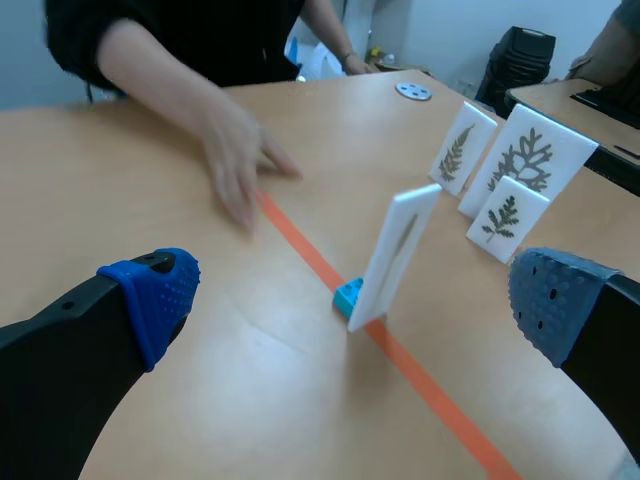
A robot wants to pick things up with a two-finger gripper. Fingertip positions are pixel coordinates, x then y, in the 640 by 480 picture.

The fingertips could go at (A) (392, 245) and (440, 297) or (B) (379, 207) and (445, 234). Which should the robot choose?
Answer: B

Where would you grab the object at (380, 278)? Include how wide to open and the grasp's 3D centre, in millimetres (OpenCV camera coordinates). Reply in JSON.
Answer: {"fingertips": [[365, 239], [445, 212]], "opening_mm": 82, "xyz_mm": [62, -17, 287]}

